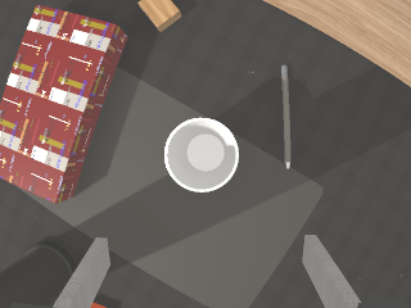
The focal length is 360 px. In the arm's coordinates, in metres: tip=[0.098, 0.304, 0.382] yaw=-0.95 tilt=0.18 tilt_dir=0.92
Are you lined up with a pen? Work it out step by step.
Pen: pixel (285, 115)
Going straight down, the gripper lands at: (217, 180)
Offset right in the picture ≈ 0.086 m
Offset up in the picture ≈ 0.080 m
Picture right, in the arm's axes = (cos(yaw), sin(yaw)) = (cos(-0.95), sin(-0.95)) = (0.582, -0.813)
Picture up, in the arm's axes = (-sin(yaw), cos(yaw)) = (0.813, 0.582)
Move = offset right × picture right + offset up × picture up = 0.086 × (0.582, -0.813) + 0.080 × (0.813, 0.582) = (0.115, -0.023) m
New position = tip + move = (0.098, 0.304) + (0.115, -0.023) = (0.213, 0.281) m
Length of the move = √(0.115² + (-0.023)²) = 0.117 m
Lined up (within 0.02 m)? 0.117 ≥ 0.02, so no
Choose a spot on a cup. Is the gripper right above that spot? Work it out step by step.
Cup: pixel (200, 154)
Going straight down, the gripper lands at: (217, 180)
Offset right in the picture ≈ -0.020 m
Offset up in the picture ≈ 0.033 m
Picture right, in the arm's axes = (cos(yaw), sin(yaw)) = (cos(-0.95), sin(-0.95)) = (0.582, -0.813)
Picture up, in the arm's axes = (-sin(yaw), cos(yaw)) = (0.813, 0.582)
Move = offset right × picture right + offset up × picture up = -0.020 × (0.582, -0.813) + 0.033 × (0.813, 0.582) = (0.015, 0.035) m
New position = tip + move = (0.098, 0.304) + (0.015, 0.035) = (0.113, 0.339) m
Length of the move = √(0.015² + 0.035²) = 0.038 m
Lined up (within 0.02 m)? 0.038 ≥ 0.02, so no
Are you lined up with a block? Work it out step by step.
Block: pixel (159, 9)
Going straight down, the gripper lands at: (217, 180)
Offset right in the picture ≈ -0.068 m
Offset up in the picture ≈ 0.217 m
Picture right, in the arm's axes = (cos(yaw), sin(yaw)) = (cos(-0.95), sin(-0.95)) = (0.582, -0.813)
Picture up, in the arm's axes = (-sin(yaw), cos(yaw)) = (0.813, 0.582)
Move = offset right × picture right + offset up × picture up = -0.068 × (0.582, -0.813) + 0.217 × (0.813, 0.582) = (0.137, 0.182) m
New position = tip + move = (0.098, 0.304) + (0.137, 0.182) = (0.235, 0.486) m
Length of the move = √(0.137² + 0.182²) = 0.228 m
Lined up (within 0.02 m)? 0.228 ≥ 0.02, so no
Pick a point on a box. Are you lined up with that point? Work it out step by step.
Box: pixel (53, 102)
Going straight down, the gripper lands at: (217, 180)
Offset right in the picture ≈ -0.195 m
Offset up in the picture ≈ 0.101 m
Picture right, in the arm's axes = (cos(yaw), sin(yaw)) = (cos(-0.95), sin(-0.95)) = (0.582, -0.813)
Picture up, in the arm's axes = (-sin(yaw), cos(yaw)) = (0.813, 0.582)
Move = offset right × picture right + offset up × picture up = -0.195 × (0.582, -0.813) + 0.101 × (0.813, 0.582) = (-0.031, 0.217) m
New position = tip + move = (0.098, 0.304) + (-0.031, 0.217) = (0.067, 0.521) m
Length of the move = √((-0.031)² + 0.217²) = 0.219 m
Lined up (within 0.02 m)? 0.219 ≥ 0.02, so no
